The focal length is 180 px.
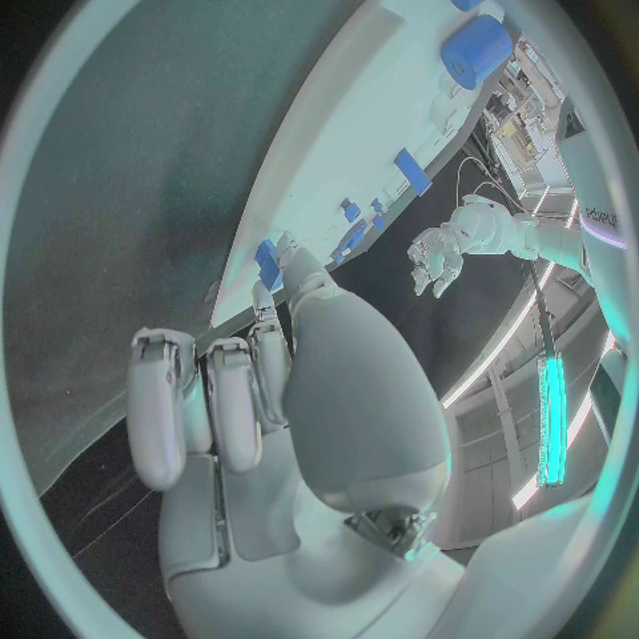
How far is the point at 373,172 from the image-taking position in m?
0.128

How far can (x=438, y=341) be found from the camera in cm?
105.2

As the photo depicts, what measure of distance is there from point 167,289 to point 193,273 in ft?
0.059

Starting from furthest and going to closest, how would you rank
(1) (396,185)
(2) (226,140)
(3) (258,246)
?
(1) (396,185) > (3) (258,246) > (2) (226,140)

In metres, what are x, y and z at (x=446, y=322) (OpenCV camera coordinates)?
(0.894, 0.018, 1.011)

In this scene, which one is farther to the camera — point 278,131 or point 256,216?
point 256,216

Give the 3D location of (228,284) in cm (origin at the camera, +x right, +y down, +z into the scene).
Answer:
(-6.9, -2.3, 13.5)

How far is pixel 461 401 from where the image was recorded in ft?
6.960

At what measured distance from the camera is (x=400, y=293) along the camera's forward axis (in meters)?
1.049

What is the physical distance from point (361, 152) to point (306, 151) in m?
0.047

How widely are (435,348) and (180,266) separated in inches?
53.60

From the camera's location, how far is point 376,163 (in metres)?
0.116

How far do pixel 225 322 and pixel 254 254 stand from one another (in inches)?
3.96

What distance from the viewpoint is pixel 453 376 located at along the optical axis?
3.502 ft

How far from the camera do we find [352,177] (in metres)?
0.112

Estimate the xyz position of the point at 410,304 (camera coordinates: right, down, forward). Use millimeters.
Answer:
(622, -79, 1048)

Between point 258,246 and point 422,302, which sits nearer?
point 258,246

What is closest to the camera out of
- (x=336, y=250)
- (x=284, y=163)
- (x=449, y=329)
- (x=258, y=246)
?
(x=284, y=163)

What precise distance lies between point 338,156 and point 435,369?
138.4cm

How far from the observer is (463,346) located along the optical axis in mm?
1006

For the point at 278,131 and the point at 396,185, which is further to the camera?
the point at 396,185

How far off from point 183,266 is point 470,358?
5.101 ft

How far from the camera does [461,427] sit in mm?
2010
